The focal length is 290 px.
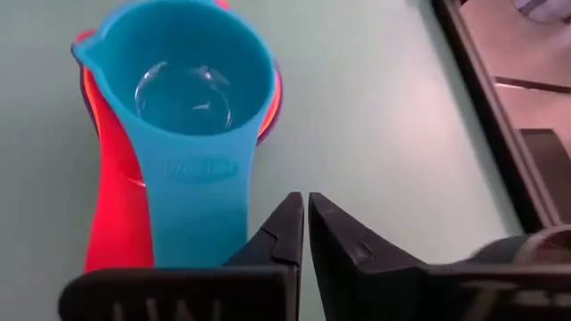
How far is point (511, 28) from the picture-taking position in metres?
2.01

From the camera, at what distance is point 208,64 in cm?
13.2

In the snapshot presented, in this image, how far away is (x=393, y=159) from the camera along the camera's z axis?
0.684 feet

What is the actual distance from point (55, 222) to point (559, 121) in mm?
2441

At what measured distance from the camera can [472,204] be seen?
0.708ft

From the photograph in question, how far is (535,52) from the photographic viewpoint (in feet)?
6.53

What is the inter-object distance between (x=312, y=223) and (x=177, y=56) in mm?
94

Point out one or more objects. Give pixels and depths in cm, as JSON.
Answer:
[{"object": "teal cup", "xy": [183, 98], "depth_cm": 13.1}, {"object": "red cup", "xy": [112, 209], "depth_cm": 9.5}]

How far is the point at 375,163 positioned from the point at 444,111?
0.10 m

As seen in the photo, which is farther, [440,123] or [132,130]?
[440,123]

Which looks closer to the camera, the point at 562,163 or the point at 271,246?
the point at 271,246

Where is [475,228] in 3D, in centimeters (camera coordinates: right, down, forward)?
(14.0, 4.9, 20.8)

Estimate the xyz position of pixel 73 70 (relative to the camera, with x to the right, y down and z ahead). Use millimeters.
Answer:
(-117, -50, 161)

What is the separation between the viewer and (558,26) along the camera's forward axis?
7.349ft

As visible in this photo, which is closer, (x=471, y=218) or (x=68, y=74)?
(x=68, y=74)

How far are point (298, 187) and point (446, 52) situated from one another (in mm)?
217

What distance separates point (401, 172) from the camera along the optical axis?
0.21m

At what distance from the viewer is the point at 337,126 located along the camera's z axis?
0.668 feet
